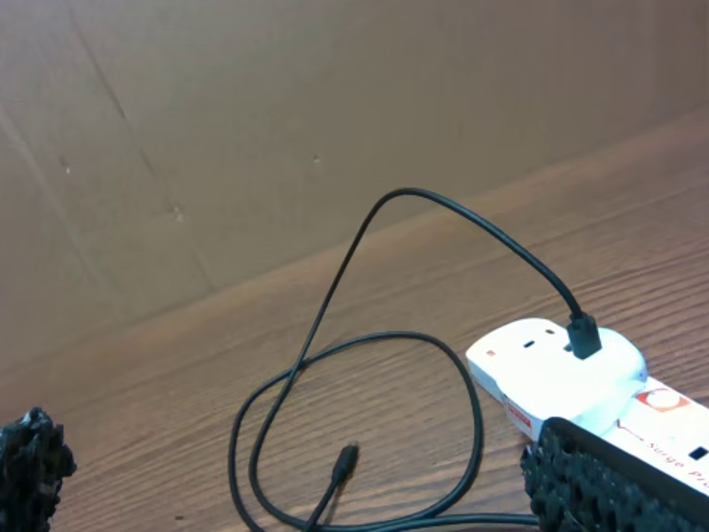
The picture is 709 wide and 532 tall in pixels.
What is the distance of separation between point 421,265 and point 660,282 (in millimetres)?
208

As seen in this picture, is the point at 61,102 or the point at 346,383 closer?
the point at 346,383

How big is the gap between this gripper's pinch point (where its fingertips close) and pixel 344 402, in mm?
286

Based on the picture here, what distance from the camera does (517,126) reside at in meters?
0.597

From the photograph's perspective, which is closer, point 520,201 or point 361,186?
point 520,201

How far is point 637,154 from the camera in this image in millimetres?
562

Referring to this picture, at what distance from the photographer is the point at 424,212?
2.040 feet

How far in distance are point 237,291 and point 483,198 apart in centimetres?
32.9

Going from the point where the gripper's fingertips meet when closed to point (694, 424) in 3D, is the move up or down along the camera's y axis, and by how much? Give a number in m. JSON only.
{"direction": "down", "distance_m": 0.040}

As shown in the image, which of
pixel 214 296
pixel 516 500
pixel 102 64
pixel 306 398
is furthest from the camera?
pixel 214 296

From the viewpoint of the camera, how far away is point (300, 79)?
1.793 feet

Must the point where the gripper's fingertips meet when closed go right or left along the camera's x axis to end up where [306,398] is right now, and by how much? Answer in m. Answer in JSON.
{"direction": "left", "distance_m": 0.030}

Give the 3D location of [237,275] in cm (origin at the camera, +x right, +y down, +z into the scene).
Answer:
(-16.0, 1.3, 63.8)

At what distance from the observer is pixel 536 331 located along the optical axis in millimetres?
334

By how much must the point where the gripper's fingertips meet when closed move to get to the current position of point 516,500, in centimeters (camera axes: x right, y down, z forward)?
(9.6, 9.1, 17.1)

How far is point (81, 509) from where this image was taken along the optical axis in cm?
36.0

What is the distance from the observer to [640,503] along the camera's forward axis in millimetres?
71

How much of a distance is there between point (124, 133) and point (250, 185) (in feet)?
0.532

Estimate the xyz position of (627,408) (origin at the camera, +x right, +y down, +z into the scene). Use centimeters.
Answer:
(13.7, 7.2, 25.7)

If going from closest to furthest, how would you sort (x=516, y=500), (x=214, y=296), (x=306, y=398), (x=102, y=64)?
(x=516, y=500) → (x=306, y=398) → (x=102, y=64) → (x=214, y=296)

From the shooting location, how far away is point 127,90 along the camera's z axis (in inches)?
20.90

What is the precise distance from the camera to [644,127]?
61.4 cm

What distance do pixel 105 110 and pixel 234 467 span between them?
435 millimetres

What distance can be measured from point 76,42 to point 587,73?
1.918 ft

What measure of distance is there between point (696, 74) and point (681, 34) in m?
0.052

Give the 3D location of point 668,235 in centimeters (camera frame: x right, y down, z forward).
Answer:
(25.5, -2.5, 41.8)

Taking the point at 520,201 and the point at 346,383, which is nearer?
the point at 346,383
